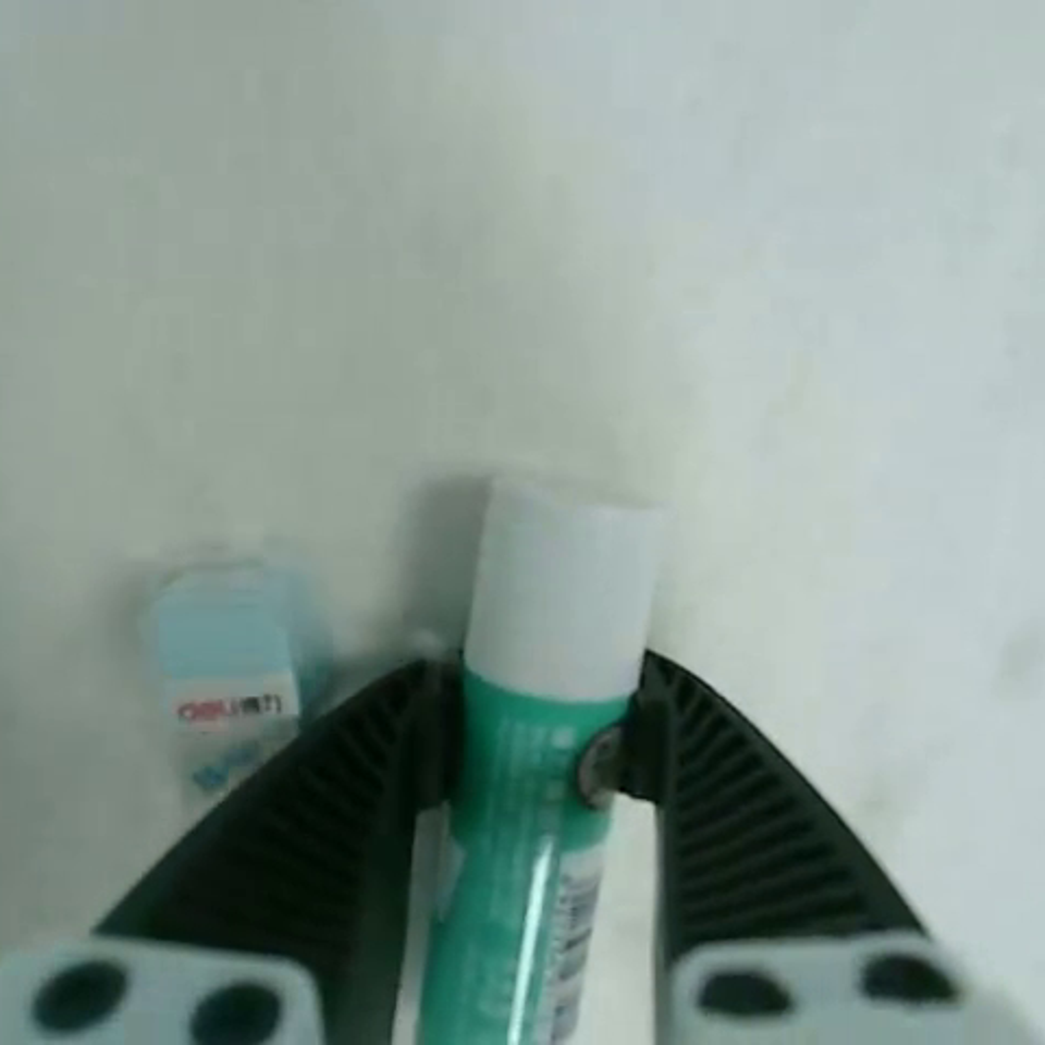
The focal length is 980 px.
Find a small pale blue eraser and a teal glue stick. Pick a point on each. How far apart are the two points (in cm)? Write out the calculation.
Small pale blue eraser: pixel (231, 671), depth ≈ 13.0 cm
Teal glue stick: pixel (549, 654), depth ≈ 12.0 cm
Difference across the image ≈ 4.2 cm
Depth difference = 13.0 - 12.0 = 1.0 cm
Straight-line distance = √(difference across the image² + depth difference²) = √(4.2² + 1.0²) = 4.3 cm
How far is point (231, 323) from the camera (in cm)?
12.9
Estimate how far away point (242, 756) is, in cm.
13.2
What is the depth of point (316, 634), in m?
0.138
